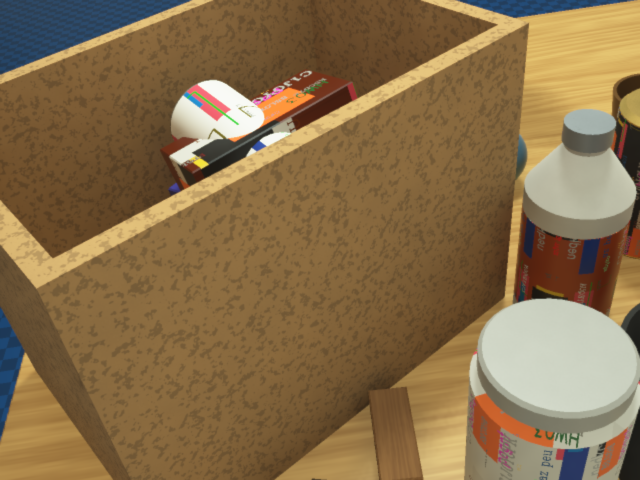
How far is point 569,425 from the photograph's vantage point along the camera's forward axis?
31.3 centimetres

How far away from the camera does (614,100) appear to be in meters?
0.586

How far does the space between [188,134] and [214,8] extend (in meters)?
0.095

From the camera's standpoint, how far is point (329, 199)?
14.26 inches

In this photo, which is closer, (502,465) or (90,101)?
(502,465)

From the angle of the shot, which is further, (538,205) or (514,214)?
(514,214)

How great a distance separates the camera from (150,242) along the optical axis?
30.0 centimetres

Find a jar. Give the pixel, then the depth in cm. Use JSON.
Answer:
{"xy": [551, 394], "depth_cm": 31.8}

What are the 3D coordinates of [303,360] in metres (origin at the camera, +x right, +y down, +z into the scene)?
(-0.009, 0.069, 0.411)

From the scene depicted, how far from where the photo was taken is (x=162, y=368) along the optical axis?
1.109ft

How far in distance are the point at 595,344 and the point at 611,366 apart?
1.4cm

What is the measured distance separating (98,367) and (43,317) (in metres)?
0.032

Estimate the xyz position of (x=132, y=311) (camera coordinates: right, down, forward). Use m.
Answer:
(-0.081, 0.031, 0.310)

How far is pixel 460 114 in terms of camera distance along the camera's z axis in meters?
0.403

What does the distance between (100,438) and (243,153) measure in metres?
0.177

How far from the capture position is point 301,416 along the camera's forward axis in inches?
17.15

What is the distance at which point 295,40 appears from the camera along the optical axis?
545mm

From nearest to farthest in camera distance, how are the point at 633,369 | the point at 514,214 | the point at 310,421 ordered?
1. the point at 633,369
2. the point at 310,421
3. the point at 514,214
